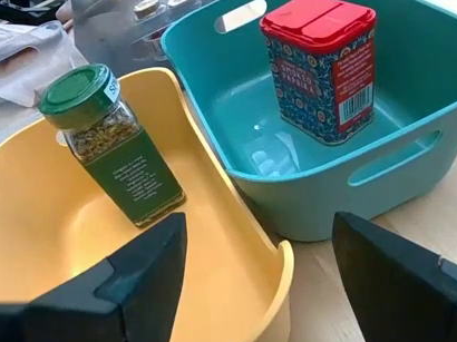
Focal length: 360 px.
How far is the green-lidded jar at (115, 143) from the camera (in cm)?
20.8
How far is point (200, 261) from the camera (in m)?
0.233
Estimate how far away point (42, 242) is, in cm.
25.5
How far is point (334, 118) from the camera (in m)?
0.239
